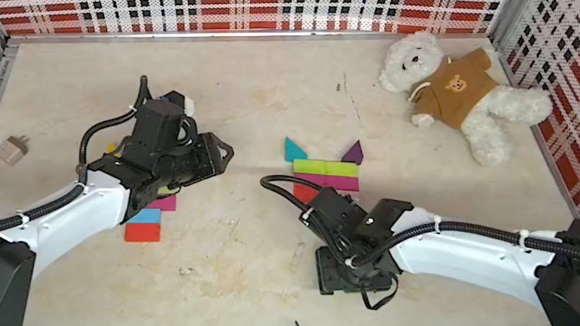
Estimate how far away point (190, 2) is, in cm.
123.5
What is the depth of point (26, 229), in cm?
50.0
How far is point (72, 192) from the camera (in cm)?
56.6
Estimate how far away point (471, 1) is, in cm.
121.1
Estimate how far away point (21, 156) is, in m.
1.031
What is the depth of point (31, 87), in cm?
115.5
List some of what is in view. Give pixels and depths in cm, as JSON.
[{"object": "red block", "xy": [133, 233], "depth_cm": 92.8}, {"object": "small brown white object", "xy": [12, 150], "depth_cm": 101.3}]
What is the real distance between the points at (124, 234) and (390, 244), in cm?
49.1
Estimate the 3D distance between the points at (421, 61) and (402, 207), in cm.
49.5
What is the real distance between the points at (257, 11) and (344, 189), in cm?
49.2
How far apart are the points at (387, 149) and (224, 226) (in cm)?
36.0
